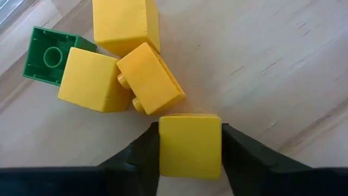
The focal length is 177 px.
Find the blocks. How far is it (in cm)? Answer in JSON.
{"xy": [190, 145], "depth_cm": 8.5}
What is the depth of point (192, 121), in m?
0.085
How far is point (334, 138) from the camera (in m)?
0.103
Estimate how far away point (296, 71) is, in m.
0.106
